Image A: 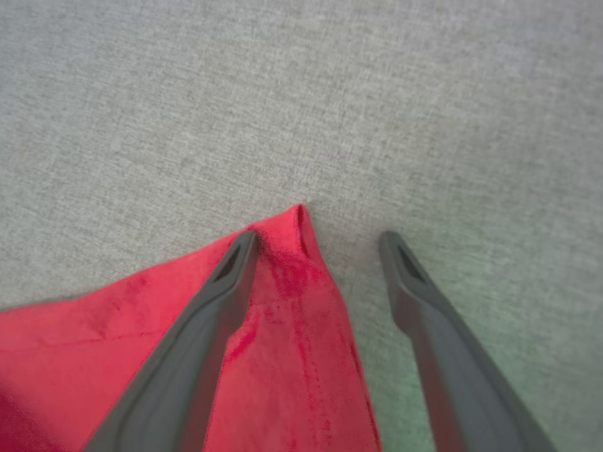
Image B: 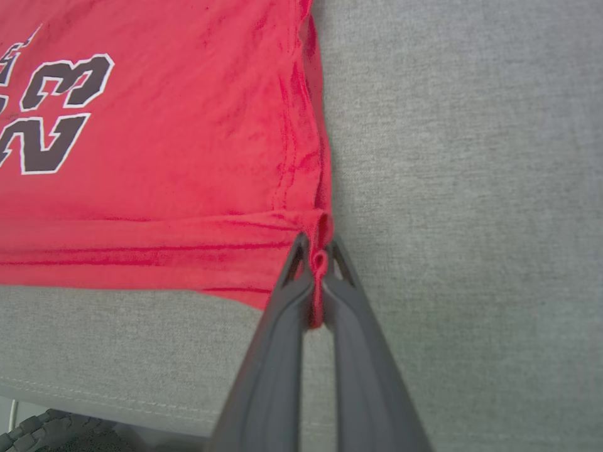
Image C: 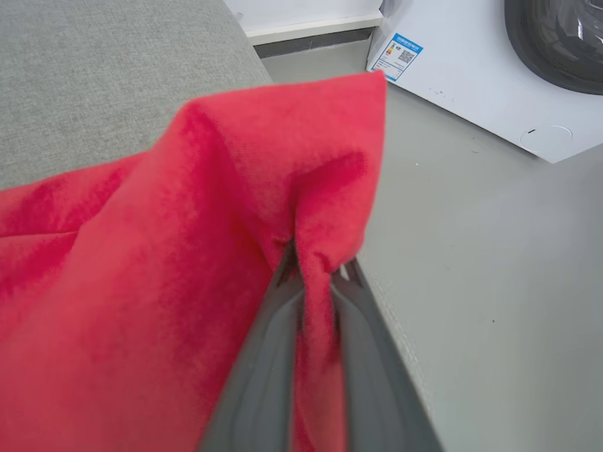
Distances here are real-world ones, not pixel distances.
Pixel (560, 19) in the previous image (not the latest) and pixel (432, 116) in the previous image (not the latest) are 8.2 cm apart.
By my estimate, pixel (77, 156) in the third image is 16.9 cm from the camera.
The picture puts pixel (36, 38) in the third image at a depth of 18.4 cm.
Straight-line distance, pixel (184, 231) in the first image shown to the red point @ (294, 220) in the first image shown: 4.2 cm.
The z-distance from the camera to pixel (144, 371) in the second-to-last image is 17.2 cm.
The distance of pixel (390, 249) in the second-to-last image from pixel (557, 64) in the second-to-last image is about 11.7 cm.
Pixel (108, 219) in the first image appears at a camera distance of 11.7 cm.
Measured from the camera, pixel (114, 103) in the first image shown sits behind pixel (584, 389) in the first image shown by 3.4 cm.
